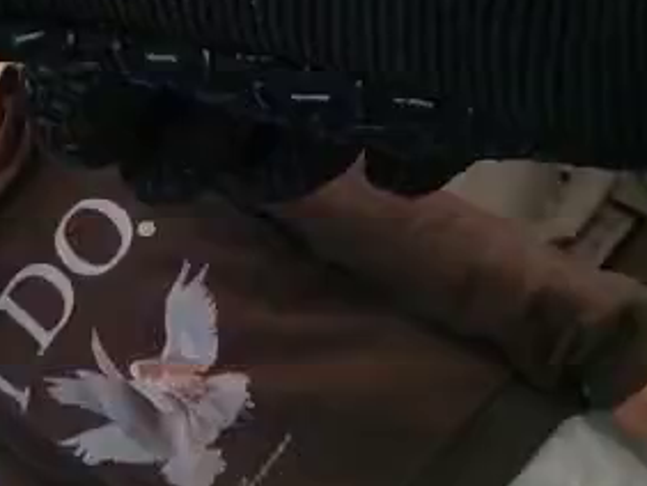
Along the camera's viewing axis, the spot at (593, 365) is 65 cm out.
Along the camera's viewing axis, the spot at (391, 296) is 67 cm out.
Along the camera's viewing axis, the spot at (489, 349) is 67 cm out.
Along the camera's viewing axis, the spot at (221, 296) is 65 cm out.
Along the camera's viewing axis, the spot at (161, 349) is 65 cm out.
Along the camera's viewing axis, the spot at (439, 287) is 66 cm out.
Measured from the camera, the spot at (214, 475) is 65 cm away.
